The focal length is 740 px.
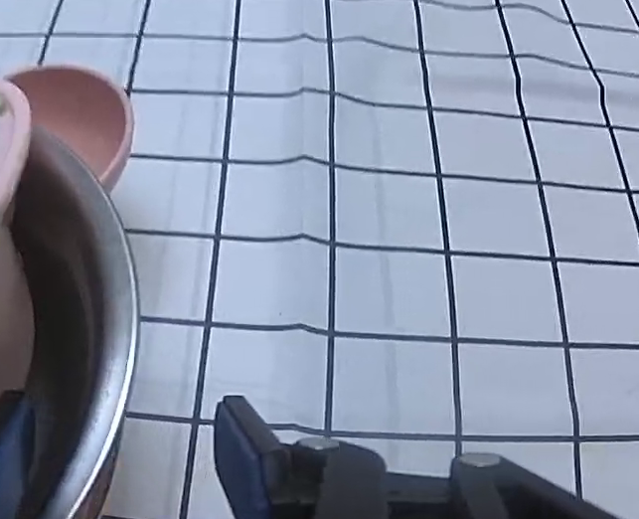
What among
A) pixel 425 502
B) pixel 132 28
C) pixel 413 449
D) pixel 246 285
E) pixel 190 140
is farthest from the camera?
pixel 132 28

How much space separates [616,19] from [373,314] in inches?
9.74

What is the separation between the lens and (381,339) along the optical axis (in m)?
0.27

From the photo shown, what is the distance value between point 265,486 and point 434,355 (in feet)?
0.61

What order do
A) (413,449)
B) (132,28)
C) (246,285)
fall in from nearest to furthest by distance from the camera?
(413,449) → (246,285) → (132,28)

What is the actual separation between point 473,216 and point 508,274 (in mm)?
30

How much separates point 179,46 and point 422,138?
0.411 feet

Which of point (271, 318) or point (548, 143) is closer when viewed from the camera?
point (271, 318)

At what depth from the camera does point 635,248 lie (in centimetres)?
30.8

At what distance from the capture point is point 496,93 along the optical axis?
0.35 m

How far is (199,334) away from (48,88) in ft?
0.35

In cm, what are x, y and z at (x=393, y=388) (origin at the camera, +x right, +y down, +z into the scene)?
(2.8, 4.6, 26.4)

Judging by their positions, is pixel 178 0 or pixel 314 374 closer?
pixel 314 374

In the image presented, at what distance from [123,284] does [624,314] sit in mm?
217

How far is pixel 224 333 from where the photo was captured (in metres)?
0.27

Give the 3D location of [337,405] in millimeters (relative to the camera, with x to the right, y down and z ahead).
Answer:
(7, 51, 259)

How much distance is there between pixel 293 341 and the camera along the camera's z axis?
27.0 centimetres

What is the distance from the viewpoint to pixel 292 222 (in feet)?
0.97

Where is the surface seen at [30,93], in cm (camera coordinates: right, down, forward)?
(-10.6, -6.2, 25.5)

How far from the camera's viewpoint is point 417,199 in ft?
1.01

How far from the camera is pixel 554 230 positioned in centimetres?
30.9

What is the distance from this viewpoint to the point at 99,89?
9.87 inches

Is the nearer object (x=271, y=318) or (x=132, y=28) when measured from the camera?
(x=271, y=318)
